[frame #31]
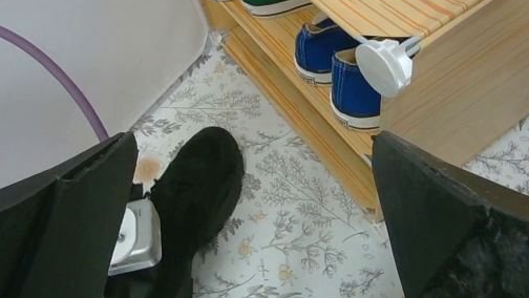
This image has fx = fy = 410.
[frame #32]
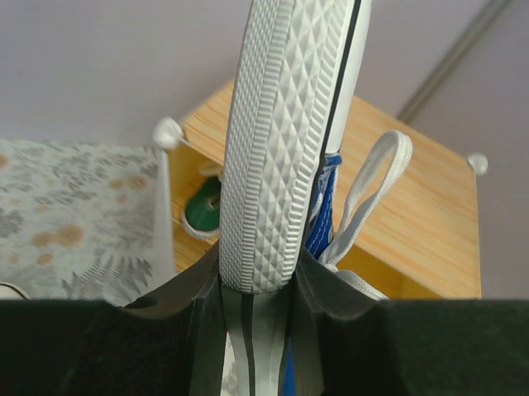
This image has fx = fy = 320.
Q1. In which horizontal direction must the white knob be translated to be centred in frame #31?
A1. Left

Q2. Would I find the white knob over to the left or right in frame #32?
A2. Left

